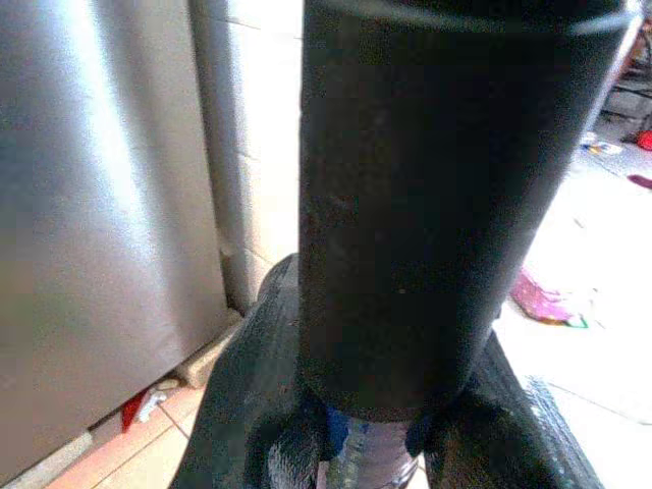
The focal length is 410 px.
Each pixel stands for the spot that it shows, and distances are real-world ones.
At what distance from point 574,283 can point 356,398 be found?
4.154ft

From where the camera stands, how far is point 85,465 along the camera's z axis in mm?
794

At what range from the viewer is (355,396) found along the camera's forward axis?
0.06 metres

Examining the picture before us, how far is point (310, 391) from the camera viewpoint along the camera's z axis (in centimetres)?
6.1

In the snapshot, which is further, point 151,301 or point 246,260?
point 246,260

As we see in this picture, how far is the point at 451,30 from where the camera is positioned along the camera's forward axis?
50mm

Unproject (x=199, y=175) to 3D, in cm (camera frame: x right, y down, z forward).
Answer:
(-22.3, -10.9, 72.8)

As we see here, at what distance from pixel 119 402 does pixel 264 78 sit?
0.67 meters

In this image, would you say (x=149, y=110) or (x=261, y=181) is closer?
(x=149, y=110)

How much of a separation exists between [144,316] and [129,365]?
10.8cm

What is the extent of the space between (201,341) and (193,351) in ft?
0.09

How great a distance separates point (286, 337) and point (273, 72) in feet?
2.18

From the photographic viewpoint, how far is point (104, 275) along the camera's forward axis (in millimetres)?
661

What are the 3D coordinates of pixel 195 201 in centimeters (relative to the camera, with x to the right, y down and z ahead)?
(-23.6, -6.5, 74.4)

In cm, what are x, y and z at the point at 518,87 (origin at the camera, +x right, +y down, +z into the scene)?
(2.4, -1.9, 5.2)

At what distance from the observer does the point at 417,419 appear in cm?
6.5

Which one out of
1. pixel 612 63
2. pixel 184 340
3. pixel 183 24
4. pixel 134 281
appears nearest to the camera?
pixel 612 63

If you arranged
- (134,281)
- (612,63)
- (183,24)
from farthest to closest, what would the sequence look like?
(134,281), (183,24), (612,63)

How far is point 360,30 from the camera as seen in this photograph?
52 mm

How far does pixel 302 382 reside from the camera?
61 mm

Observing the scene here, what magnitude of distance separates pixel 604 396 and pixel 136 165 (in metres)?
1.13

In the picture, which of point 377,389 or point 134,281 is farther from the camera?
point 134,281

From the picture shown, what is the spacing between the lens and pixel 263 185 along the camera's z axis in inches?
31.74
